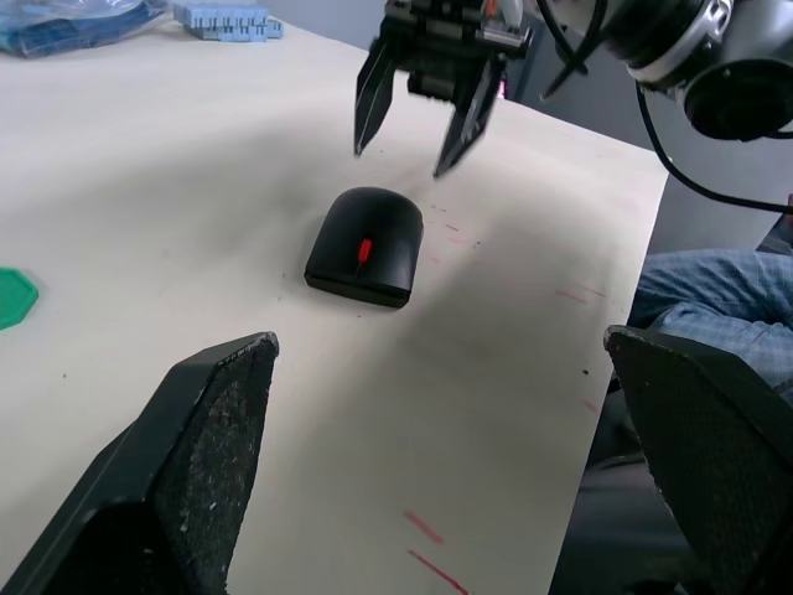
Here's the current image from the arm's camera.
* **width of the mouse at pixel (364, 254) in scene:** 0.058 m
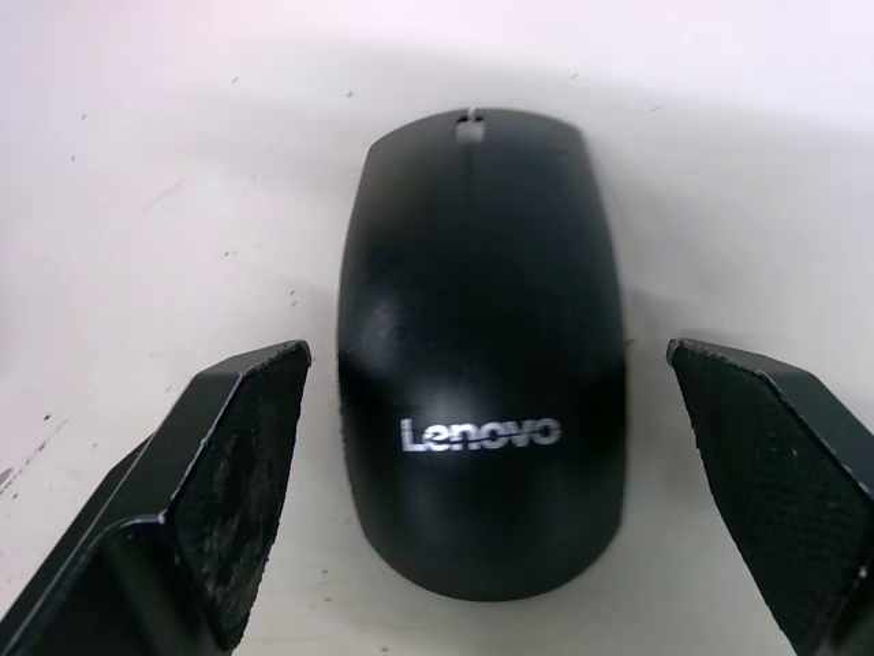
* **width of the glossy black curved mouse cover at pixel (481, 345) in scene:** 0.054 m
